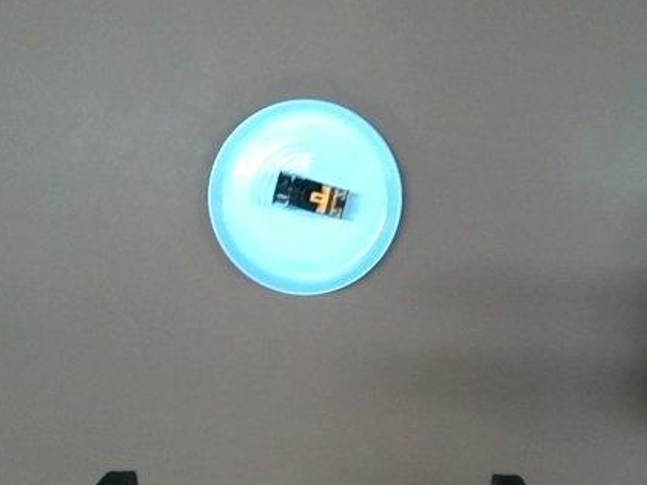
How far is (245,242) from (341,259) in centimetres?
9.6

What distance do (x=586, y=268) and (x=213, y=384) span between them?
39.6 centimetres

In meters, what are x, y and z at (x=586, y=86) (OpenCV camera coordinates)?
(0.254, -0.150, 0.573)

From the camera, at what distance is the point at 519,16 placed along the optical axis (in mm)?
573

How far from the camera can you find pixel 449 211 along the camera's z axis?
1.930 ft

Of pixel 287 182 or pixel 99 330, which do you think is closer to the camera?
pixel 287 182

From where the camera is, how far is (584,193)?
1.899ft

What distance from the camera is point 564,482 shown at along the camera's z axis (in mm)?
597

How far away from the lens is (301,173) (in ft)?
1.92

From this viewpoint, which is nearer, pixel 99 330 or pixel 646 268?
pixel 646 268

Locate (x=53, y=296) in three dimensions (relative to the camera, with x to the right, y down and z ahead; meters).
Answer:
(-0.276, 0.056, 0.618)

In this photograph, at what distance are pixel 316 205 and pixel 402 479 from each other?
0.985ft

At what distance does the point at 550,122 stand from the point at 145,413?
50.4 centimetres

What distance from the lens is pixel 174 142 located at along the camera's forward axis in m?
0.60

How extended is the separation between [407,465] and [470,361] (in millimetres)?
129

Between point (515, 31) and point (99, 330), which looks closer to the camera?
point (515, 31)

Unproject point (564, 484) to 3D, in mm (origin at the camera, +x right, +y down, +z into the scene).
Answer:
(253, 254, 597)

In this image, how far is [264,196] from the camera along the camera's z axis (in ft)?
1.94

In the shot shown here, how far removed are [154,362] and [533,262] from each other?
0.40 meters

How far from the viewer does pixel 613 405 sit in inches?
23.19

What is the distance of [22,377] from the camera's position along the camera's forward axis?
2.052 ft
